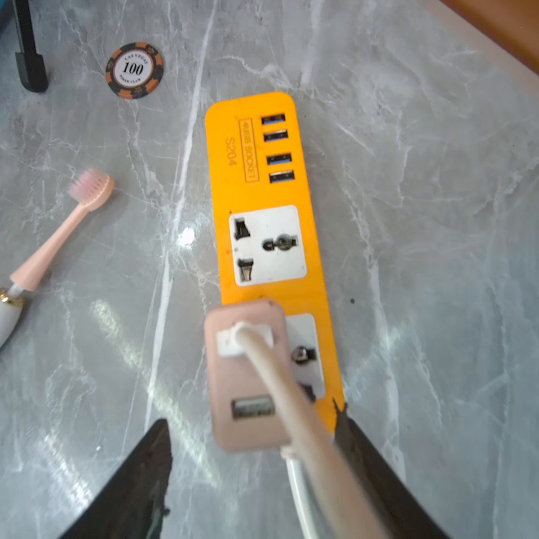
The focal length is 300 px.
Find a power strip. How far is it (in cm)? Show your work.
Location: (268, 249)
Edges: (219, 276), (320, 259)
Span in the image = √((320 - 219)² + (276 - 259)²) = 102 px
True span ≈ 4.8 cm
Depth = focal length × true span / span in the image = 300 × 4.8 / 102 = 14.1 cm
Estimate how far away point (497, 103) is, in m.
0.182
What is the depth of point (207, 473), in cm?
15.5
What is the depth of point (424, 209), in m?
0.173
